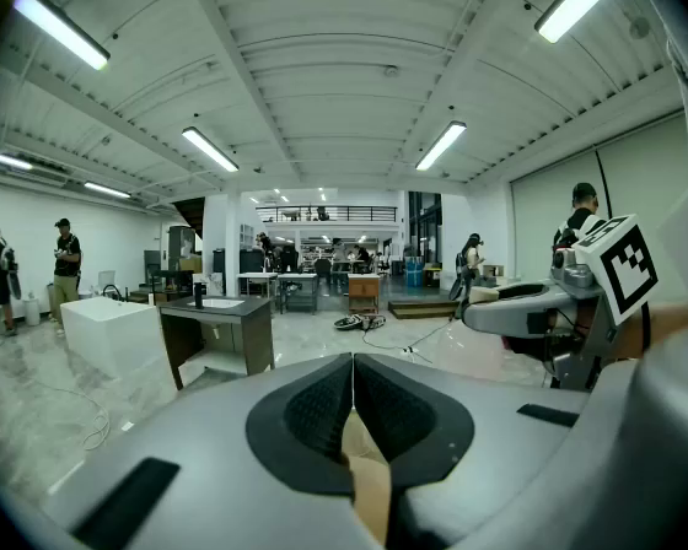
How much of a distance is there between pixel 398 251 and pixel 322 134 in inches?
155.03

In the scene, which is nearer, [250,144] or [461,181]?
[250,144]

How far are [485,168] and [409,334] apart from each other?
3.554 metres

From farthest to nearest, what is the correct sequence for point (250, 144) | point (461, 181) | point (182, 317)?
point (461, 181) > point (250, 144) > point (182, 317)

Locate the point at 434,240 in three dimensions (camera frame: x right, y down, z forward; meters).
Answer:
(2.506, -0.957, 4.761)

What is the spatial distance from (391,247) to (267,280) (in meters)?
3.680

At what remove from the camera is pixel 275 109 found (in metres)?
1.698

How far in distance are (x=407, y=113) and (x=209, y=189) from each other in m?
4.301

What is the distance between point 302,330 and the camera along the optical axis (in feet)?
9.209

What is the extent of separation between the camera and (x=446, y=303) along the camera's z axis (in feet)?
11.816

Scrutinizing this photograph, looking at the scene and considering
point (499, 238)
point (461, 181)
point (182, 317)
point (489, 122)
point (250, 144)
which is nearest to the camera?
point (182, 317)

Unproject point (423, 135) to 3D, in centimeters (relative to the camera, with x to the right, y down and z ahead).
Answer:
(116.0, -204.4, 217.2)

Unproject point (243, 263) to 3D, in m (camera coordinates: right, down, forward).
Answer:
(-2.278, -0.246, 3.939)

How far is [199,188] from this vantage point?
3.477 meters

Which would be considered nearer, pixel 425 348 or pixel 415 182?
pixel 425 348

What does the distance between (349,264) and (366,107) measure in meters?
3.802

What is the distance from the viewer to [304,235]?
216.63 inches

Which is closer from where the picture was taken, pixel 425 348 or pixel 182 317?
pixel 182 317

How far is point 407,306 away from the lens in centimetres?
369.1

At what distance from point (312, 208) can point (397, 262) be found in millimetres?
3063

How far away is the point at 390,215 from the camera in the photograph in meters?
5.288

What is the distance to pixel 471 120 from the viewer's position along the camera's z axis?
165.7cm

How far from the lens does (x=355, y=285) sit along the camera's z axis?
11.940ft
